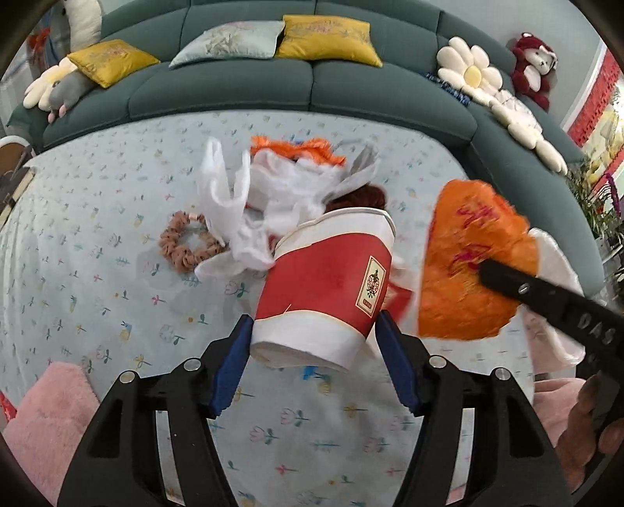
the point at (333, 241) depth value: 4.9 inches
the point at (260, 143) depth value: 10.6 inches
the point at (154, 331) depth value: 7.0 inches
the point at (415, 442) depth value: 6.2 inches
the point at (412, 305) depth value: 8.9 inches
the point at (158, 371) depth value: 6.4 inches
